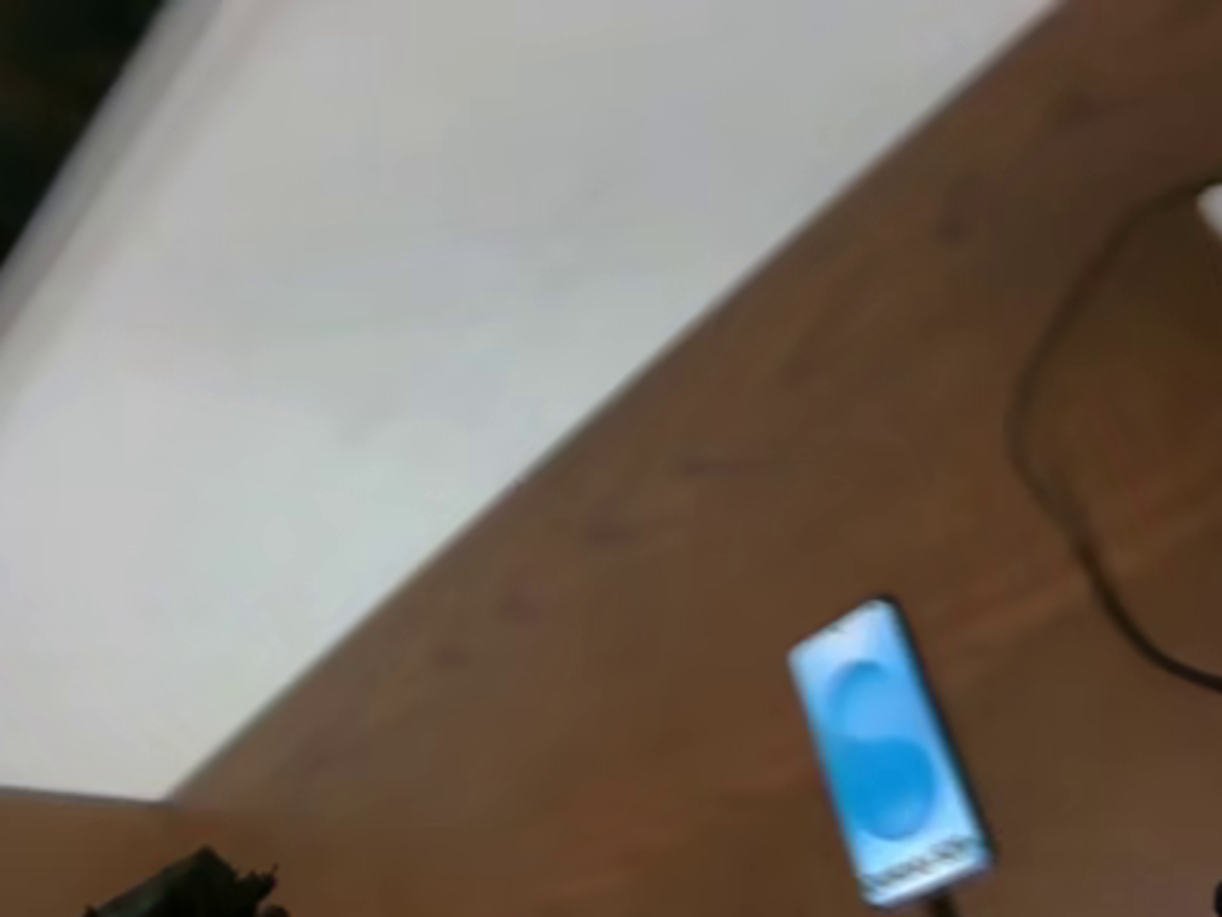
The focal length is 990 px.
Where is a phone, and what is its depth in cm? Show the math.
Pixel: (909, 821)
Edge pixels: (832, 626), (934, 890)
Apparent size = √((934 − 832)² + (890 − 626)²) = 283 px
Physical size ≈ 15.4 cm
Distance from the camera = focal length × physical size / apparent size = 990 × 15.4 / 283 = 53.9 cm
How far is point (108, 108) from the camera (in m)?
0.54
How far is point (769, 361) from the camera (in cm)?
67.7
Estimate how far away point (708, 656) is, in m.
0.64
